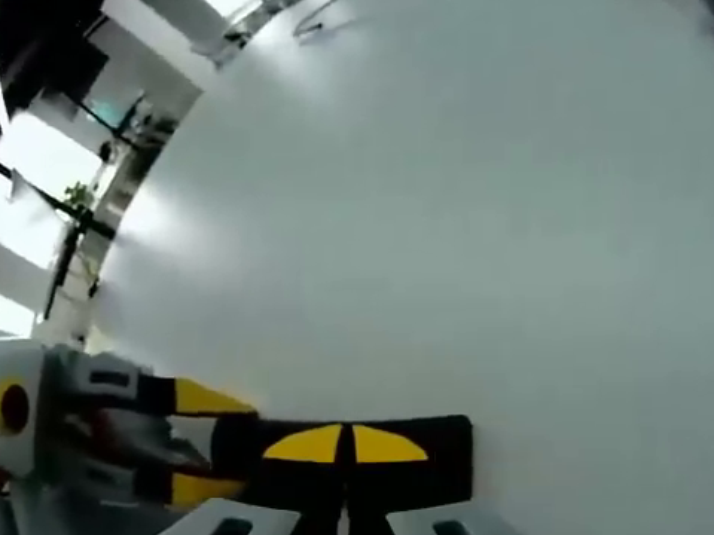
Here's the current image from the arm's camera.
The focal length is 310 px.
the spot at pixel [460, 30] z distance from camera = 24 cm.
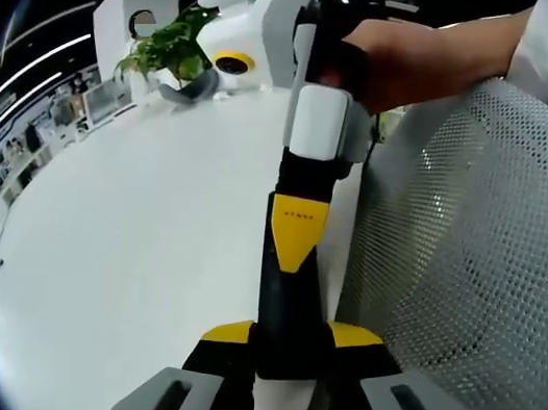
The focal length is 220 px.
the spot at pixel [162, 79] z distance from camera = 54 cm.
